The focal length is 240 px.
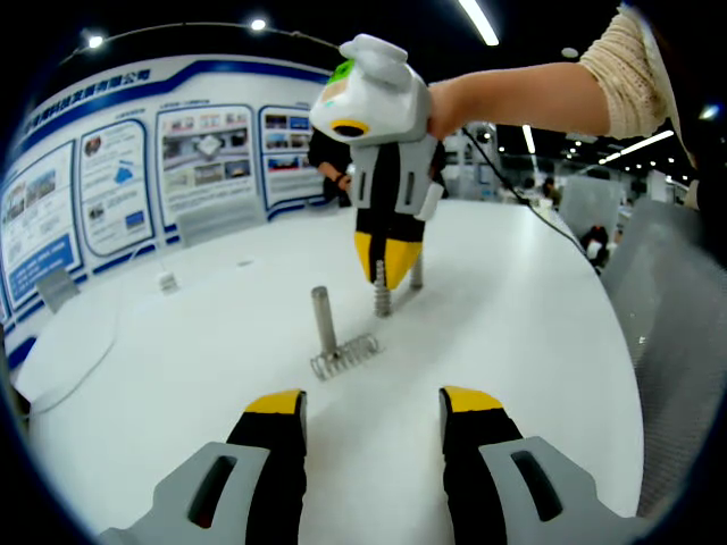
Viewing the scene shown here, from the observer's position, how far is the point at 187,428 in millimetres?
103

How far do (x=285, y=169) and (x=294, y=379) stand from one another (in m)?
2.397

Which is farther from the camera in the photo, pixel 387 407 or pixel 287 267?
pixel 287 267

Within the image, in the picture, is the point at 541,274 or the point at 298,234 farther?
the point at 298,234

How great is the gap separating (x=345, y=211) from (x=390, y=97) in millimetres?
1068

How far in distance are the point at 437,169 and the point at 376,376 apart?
15.9 cm

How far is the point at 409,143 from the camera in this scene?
0.164 meters

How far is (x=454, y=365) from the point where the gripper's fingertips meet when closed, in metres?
0.075

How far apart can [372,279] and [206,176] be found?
6.865ft

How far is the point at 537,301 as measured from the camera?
0.225 meters

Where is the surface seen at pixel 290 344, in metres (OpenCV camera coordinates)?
(-0.068, 0.058, 0.198)

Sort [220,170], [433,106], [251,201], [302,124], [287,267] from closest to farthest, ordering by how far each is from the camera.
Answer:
1. [433,106]
2. [287,267]
3. [251,201]
4. [220,170]
5. [302,124]

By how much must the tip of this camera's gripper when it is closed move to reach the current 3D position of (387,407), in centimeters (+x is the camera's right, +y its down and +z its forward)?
(0.9, 2.0, 1.7)

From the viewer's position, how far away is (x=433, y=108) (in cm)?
15.5

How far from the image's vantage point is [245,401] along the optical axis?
13.5cm

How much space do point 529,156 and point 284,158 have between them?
13.311 ft

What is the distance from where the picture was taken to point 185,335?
0.209 meters

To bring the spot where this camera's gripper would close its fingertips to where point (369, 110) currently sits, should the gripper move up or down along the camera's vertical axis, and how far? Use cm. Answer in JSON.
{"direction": "up", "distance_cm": 16.4}

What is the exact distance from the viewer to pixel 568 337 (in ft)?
0.521

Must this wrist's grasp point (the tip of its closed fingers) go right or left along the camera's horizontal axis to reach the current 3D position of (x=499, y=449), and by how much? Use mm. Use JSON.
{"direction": "right", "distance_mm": 35}

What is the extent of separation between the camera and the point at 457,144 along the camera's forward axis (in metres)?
1.967

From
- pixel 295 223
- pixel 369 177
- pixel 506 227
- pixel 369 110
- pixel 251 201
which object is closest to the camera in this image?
pixel 369 110

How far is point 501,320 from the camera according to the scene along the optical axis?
204 mm

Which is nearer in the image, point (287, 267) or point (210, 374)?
point (210, 374)

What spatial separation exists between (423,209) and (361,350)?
119 millimetres

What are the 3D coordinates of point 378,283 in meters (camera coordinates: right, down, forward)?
(0.010, 0.004, 0.221)

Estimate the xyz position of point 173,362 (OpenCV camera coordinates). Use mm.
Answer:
(-186, 80, 164)
